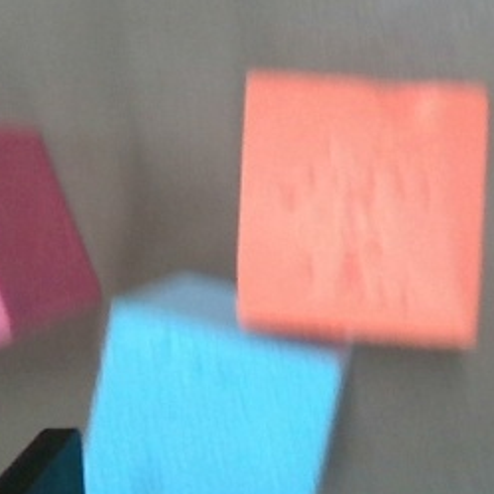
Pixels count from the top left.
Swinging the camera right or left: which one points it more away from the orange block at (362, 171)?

left

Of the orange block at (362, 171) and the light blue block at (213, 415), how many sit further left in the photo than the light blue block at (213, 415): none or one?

none

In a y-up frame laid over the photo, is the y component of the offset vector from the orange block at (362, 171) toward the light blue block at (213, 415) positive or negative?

negative

